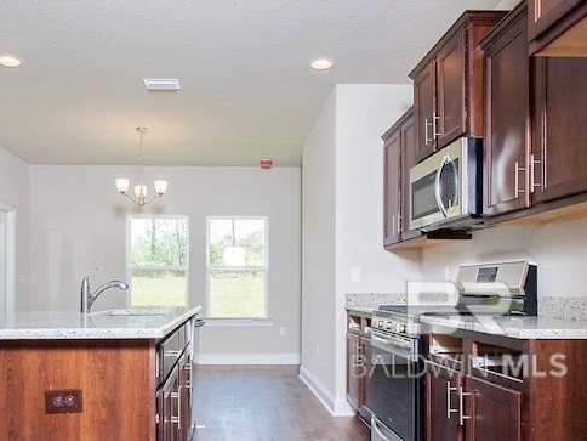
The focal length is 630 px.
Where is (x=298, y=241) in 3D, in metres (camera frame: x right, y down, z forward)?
(0.07, 0.27, 8.37)

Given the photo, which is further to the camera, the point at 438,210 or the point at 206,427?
the point at 206,427

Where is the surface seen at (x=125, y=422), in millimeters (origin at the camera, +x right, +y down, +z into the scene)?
(-578, 693, 2159)

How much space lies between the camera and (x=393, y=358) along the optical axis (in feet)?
11.5

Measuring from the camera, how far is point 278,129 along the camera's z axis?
6313mm

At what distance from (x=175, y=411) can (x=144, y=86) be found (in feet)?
9.41

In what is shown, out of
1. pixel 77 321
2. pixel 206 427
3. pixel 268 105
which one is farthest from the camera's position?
pixel 268 105

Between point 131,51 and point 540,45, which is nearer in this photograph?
point 540,45

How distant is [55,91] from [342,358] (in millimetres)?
3069

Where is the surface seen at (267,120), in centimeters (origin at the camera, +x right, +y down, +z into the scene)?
(-25, -94, 597)

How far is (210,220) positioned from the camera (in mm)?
8353

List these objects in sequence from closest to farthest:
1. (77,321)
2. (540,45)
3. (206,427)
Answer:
(540,45) → (77,321) → (206,427)

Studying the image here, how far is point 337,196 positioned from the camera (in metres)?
4.87

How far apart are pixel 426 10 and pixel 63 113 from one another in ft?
11.4

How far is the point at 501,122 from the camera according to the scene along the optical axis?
280cm

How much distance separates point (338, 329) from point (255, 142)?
110 inches

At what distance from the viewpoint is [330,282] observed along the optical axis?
5.06 metres

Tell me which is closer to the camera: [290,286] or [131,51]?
[131,51]

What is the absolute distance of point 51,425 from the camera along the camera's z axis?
7.01ft

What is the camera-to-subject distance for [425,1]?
11.4 feet

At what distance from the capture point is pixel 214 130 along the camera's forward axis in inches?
248

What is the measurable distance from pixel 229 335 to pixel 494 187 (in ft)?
19.2

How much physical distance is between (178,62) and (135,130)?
2.13 meters
